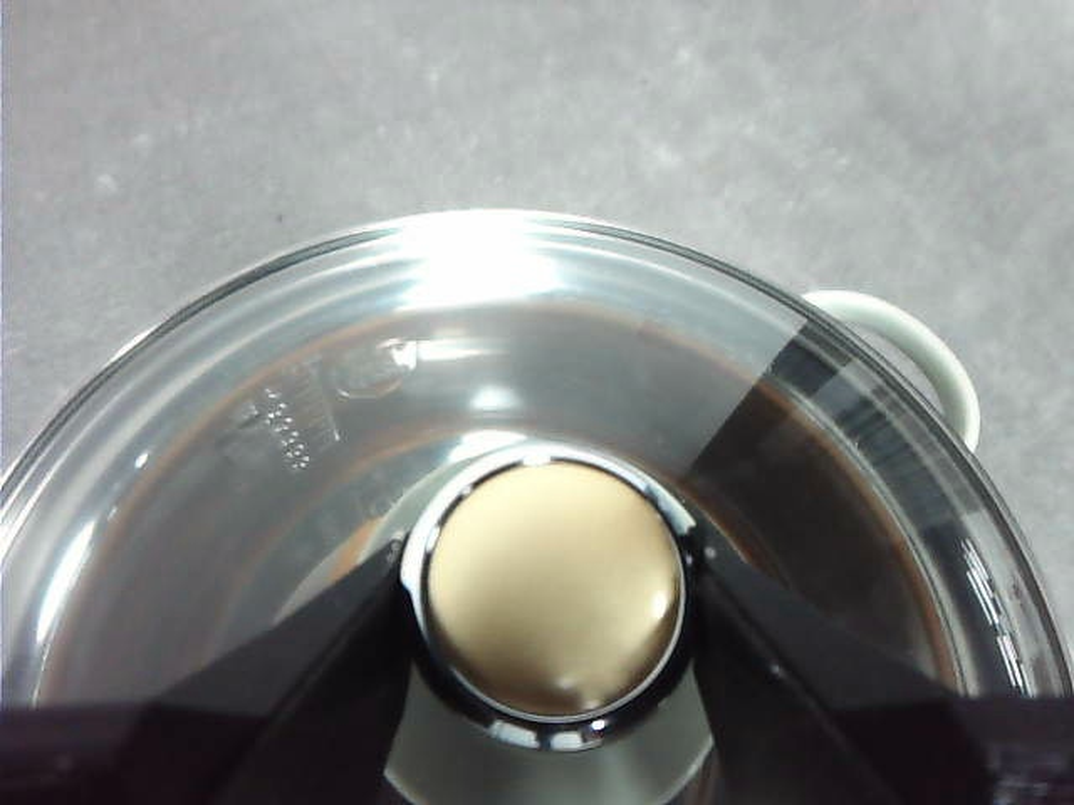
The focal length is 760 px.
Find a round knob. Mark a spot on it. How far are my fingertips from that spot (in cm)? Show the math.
Where the fingertips would meet: pixel (549, 557), depth ≈ 13.3 cm
Round knob: pixel (554, 562), depth ≈ 11.0 cm
Forward = object depth − fingertip depth = 11.0 − 13.3 = -2.3 cm
Right of the fingertips ≈ 0.1 cm
Down from the fingertips ≈ -0.4 cm
Distance = √(forward² + right² + down²) = √((-2.3)² + 0.1² + (-0.4)²) = 2.3 cm
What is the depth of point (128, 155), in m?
0.391
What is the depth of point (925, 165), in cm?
43.2
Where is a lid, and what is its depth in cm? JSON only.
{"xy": [229, 465], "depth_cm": 19.5}
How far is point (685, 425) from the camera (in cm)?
22.1
